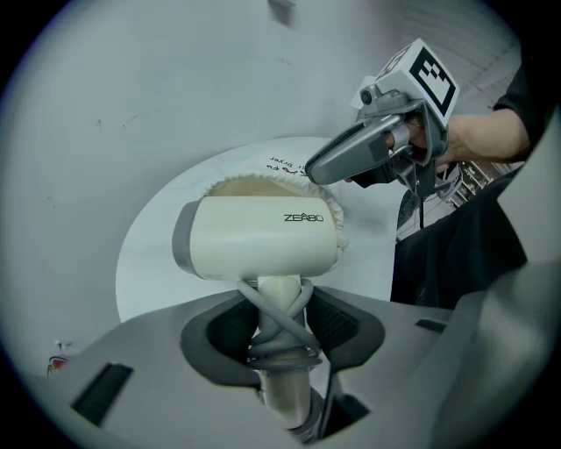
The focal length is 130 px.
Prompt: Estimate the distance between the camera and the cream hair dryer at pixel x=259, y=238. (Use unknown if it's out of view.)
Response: It's about 9.3 centimeters away.

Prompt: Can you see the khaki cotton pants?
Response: no

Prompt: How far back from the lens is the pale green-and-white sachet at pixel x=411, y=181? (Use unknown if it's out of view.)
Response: unknown

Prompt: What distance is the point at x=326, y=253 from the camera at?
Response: Roughly 9.7 centimeters.

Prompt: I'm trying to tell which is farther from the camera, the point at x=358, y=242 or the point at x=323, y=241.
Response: The point at x=358, y=242 lies farther out.

